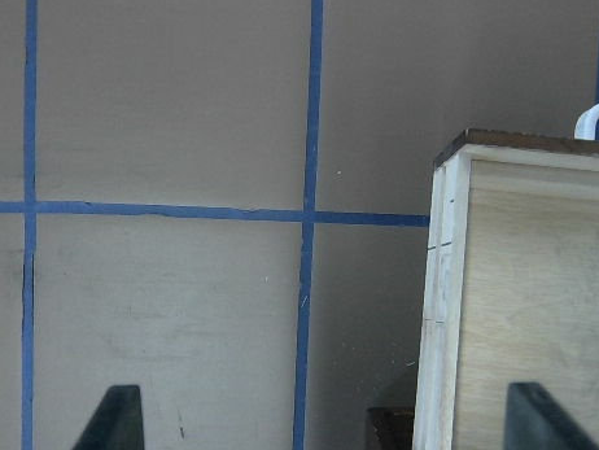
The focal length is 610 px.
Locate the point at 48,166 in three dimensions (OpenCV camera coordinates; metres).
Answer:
(-0.215, -0.050, 0.513)

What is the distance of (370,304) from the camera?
0.52 meters

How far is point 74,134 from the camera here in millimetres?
513

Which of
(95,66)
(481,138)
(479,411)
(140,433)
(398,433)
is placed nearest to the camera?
(140,433)

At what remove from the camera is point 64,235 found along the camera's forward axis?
516 millimetres

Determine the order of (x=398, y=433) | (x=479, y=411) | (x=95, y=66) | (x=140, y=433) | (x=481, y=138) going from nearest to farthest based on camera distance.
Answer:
(x=140, y=433) → (x=481, y=138) → (x=479, y=411) → (x=398, y=433) → (x=95, y=66)

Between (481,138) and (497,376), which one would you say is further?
(497,376)

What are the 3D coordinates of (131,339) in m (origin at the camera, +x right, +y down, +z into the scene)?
(-0.146, 0.099, 0.520)

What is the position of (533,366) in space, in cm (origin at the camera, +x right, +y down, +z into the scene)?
(15.6, 9.4, 40.7)

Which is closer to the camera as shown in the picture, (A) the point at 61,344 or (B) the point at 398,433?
(B) the point at 398,433

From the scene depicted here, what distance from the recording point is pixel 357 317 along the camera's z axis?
0.52 meters

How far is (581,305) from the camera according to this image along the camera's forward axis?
412mm

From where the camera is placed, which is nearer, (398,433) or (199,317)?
(398,433)

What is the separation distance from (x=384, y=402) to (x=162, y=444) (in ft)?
0.65

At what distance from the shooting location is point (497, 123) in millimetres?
519

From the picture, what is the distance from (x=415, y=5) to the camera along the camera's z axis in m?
0.51

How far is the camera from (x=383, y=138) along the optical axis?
517 millimetres

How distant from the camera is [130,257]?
51.7 cm

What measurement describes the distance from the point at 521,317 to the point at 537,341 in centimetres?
1.9

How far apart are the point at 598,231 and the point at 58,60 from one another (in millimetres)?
441

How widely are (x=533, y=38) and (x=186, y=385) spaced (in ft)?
1.37

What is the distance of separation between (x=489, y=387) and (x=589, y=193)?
147mm

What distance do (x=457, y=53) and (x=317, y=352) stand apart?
0.28 meters
